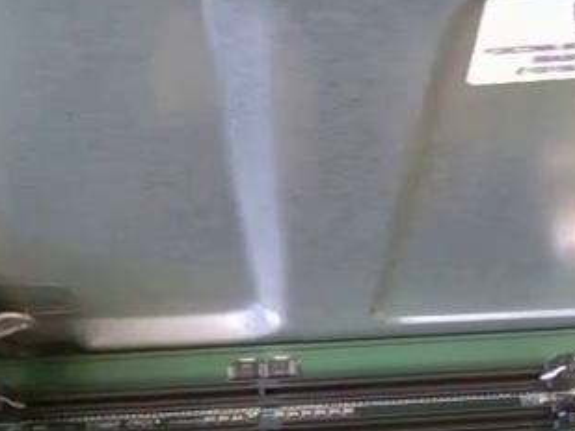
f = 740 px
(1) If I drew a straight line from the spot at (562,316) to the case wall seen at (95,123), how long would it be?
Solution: About 0.125 m.
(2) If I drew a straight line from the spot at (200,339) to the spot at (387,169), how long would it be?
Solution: About 0.087 m.
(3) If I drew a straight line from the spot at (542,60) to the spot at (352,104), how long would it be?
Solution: About 0.024 m.
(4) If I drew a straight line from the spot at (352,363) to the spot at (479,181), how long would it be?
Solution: About 0.077 m.
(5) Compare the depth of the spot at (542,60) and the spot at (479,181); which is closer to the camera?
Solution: The spot at (542,60).
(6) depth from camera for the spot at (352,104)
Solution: About 0.097 m.
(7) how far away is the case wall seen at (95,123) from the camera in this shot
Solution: About 0.106 m.
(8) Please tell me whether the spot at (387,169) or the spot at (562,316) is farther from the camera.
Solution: The spot at (562,316).
